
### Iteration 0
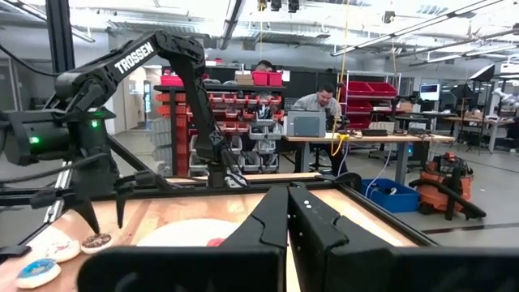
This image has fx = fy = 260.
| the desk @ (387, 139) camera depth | 2.46 m |
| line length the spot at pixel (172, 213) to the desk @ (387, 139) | 2.34 m |

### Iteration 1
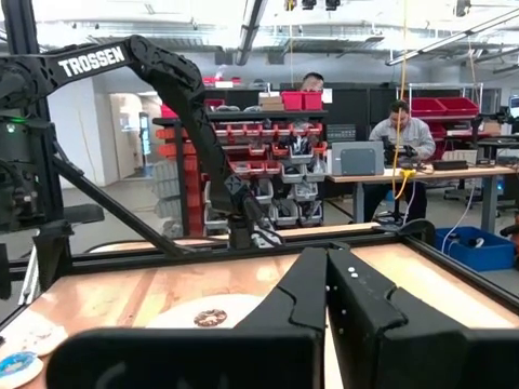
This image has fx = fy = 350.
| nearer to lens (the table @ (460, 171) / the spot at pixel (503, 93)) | the table @ (460, 171) |
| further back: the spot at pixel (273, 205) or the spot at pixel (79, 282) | the spot at pixel (273, 205) |

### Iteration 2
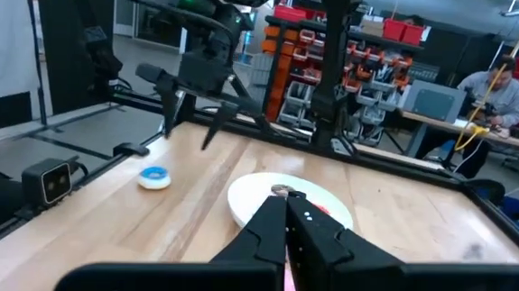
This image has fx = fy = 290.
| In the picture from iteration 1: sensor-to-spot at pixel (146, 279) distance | 0.66 m |
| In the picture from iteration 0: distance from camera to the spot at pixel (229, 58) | 4.84 m |
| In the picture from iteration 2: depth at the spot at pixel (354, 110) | 2.14 m |
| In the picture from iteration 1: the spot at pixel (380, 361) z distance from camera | 0.06 m |
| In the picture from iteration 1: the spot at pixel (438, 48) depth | 4.61 m |
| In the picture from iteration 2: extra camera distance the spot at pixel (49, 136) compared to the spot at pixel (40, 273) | 1.81 m |
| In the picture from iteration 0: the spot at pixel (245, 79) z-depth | 2.20 m |
